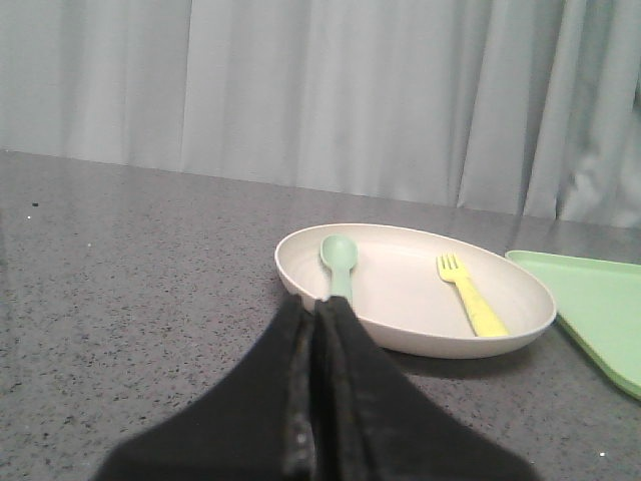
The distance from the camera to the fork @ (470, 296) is 41 centimetres.
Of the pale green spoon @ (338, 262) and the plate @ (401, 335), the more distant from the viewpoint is the pale green spoon.
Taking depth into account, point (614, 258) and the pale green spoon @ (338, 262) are 39 centimetres apart.
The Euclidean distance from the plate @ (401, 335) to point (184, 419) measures 25 centimetres.
